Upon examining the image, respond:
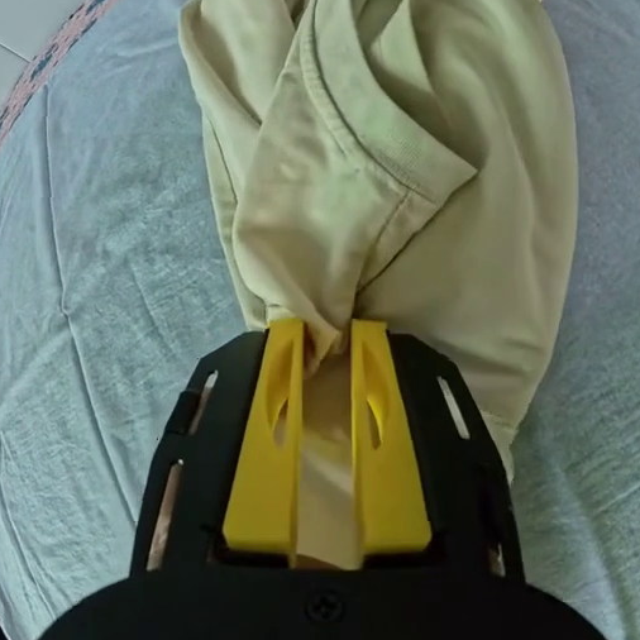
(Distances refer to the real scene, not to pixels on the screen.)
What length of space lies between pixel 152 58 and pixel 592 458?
0.631 metres

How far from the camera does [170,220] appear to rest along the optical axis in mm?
305

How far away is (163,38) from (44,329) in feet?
1.408

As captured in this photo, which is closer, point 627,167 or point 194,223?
point 627,167

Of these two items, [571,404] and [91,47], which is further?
[91,47]

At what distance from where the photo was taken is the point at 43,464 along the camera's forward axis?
348 mm

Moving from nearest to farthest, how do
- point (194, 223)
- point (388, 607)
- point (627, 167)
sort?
point (388, 607) → point (627, 167) → point (194, 223)

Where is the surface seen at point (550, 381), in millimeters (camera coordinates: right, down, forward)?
(134, 35, 179)

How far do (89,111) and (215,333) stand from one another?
1.494ft

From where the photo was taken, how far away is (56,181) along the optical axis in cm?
42.2

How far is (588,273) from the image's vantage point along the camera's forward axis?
17.8 centimetres

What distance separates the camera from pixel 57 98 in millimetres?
497

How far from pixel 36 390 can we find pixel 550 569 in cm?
55.3

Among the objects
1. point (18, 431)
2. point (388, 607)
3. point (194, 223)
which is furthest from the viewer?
point (18, 431)

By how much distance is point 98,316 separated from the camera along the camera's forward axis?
33.0 centimetres

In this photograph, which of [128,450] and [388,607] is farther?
[128,450]

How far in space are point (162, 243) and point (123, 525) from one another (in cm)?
27.8

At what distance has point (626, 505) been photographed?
0.149 m

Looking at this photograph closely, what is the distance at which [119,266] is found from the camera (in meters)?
0.326

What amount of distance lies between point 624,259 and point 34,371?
602 millimetres

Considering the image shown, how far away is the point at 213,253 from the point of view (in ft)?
0.917

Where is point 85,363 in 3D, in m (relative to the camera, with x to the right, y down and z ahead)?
(-0.250, 0.045, 0.331)

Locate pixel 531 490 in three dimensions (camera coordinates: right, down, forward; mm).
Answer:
(125, 100, 173)
